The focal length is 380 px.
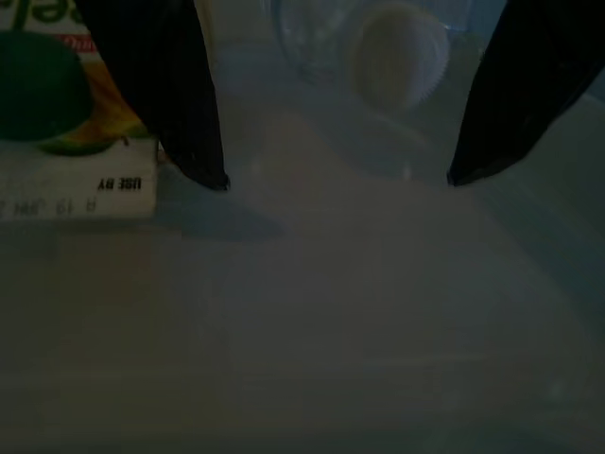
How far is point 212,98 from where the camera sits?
0.085 m

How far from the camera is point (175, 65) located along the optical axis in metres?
0.067

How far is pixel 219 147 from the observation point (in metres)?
0.096

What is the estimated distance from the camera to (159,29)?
0.204ft

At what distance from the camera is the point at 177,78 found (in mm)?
69

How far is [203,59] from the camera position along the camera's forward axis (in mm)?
76
